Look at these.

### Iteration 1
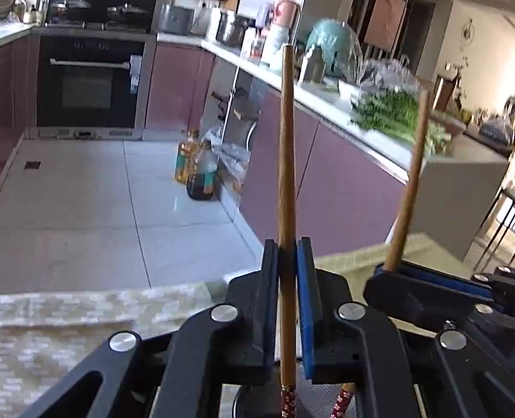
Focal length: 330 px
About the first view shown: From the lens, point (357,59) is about 158.2 centimetres away.
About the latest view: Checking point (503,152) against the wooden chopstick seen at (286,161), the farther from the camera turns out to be point (503,152).

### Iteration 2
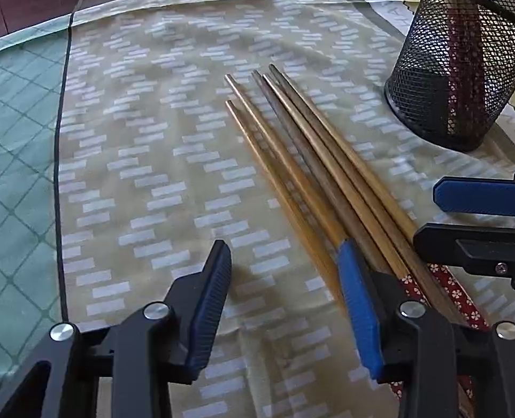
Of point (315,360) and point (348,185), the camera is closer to point (315,360).
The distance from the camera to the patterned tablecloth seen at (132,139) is 16.3 centimetres.
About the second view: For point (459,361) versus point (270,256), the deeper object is point (270,256).

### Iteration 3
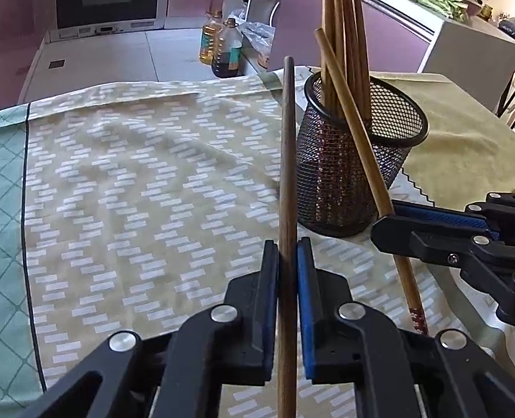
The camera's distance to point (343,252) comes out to 23.6 centimetres.
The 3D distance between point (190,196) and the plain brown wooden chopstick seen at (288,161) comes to 11.8 centimetres.

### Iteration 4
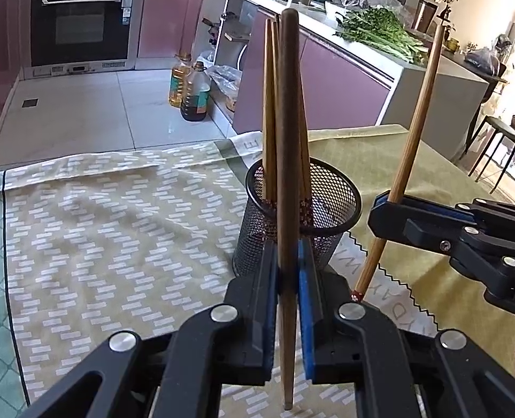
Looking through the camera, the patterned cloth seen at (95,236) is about 28.1 centimetres away.
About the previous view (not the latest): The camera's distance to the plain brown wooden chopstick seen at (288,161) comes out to 15.4 centimetres.
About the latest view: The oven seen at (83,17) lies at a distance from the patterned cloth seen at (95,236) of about 222.0 centimetres.
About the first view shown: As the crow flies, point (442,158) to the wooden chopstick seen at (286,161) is 76.6 centimetres.
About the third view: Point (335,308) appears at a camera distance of 8.6 centimetres.
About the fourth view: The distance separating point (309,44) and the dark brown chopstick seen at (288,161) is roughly 107.0 centimetres.
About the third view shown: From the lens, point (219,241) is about 22.9 centimetres away.
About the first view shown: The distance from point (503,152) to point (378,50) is 216.8 centimetres.
